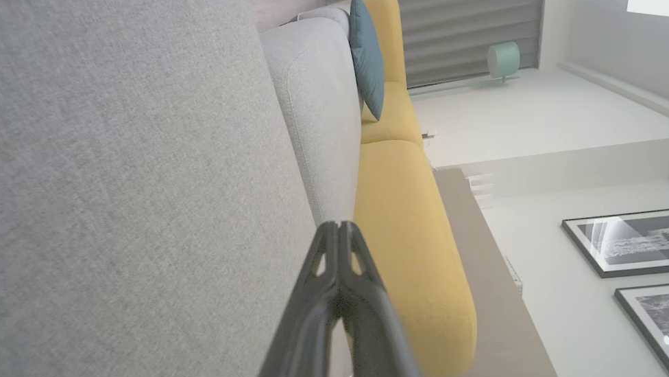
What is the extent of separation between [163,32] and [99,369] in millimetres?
190

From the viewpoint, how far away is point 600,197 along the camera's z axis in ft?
6.34

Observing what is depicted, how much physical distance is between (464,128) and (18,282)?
2.65 m

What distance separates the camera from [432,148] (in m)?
2.30

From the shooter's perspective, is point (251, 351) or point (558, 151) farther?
point (558, 151)

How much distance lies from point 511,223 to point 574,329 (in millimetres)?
722

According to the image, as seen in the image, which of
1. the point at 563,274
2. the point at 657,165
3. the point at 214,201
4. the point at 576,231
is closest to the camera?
the point at 214,201

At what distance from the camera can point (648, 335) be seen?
1.14m

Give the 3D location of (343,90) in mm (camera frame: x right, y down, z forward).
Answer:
(27, -305, 1065)

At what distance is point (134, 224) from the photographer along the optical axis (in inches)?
6.57

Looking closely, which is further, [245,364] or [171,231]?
[245,364]

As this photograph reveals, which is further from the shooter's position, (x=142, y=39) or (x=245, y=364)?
(x=245, y=364)

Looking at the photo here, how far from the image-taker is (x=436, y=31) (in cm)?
347.2

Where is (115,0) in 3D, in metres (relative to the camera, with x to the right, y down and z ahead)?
(-0.115, -0.099, 0.176)

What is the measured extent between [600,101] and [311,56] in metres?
2.69

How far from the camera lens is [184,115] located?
0.22 meters

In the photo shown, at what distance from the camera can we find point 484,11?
3350 millimetres

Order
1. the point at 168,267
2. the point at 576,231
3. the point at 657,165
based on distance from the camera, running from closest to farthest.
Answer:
the point at 168,267
the point at 576,231
the point at 657,165

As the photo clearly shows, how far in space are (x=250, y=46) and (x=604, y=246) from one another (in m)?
1.89

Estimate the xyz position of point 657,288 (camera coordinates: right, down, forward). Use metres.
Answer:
(1.320, 0.405, 1.290)

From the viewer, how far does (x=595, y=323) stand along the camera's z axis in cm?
125.8

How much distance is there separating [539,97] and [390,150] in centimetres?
193.4

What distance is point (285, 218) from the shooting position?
365 millimetres
